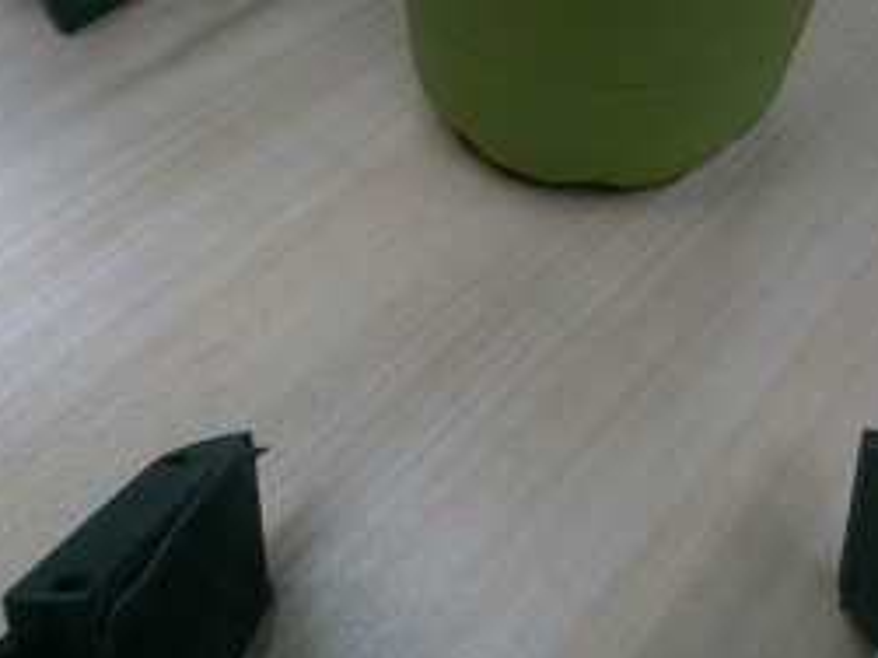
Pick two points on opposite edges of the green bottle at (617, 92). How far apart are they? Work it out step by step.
True span: about 6.0 cm
Edges: (428, 92), (774, 92)
Span in pixels = 774 - 428 = 346 px
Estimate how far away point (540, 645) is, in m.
0.101
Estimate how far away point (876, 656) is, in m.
0.100
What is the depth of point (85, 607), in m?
0.058
